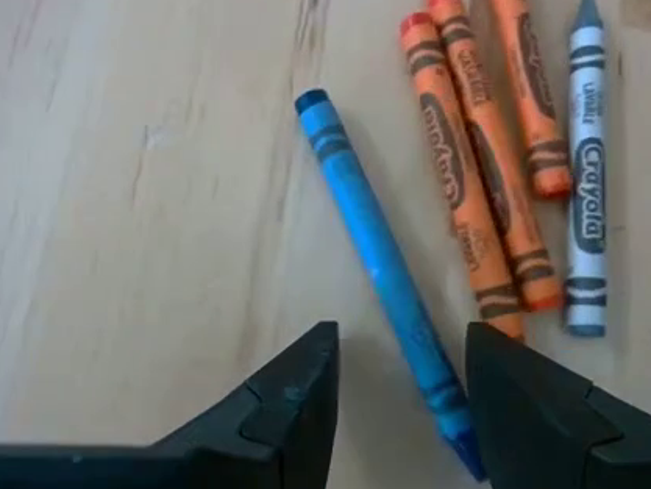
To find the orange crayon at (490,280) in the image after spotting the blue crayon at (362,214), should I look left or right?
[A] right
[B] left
[A] right
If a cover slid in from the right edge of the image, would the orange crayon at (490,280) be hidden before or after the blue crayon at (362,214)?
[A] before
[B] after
[A] before
